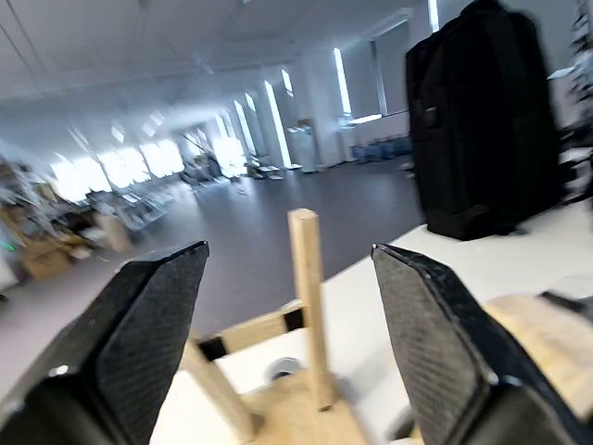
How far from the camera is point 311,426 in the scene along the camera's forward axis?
317mm

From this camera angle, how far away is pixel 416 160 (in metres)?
0.69

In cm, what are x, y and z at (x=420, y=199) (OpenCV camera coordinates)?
(32.0, -9.7, 73.3)

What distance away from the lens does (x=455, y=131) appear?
0.58m

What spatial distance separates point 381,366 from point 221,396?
0.21 m

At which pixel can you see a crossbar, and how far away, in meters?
(249,329), 0.297 meters

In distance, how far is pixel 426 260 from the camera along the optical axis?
2.91 inches

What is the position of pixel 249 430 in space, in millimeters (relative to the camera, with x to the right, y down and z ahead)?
(-54, 220, 320)

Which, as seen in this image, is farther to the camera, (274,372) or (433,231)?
(433,231)

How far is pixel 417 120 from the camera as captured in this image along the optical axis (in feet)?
2.07

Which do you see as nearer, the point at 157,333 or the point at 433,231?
the point at 157,333

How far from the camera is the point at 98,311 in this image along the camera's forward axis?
0.06m

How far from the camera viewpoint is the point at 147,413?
6.3 centimetres

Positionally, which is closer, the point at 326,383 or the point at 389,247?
the point at 389,247

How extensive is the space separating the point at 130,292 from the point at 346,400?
13.63 inches

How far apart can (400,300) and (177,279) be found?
6.2 cm

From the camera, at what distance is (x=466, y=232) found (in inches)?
25.10
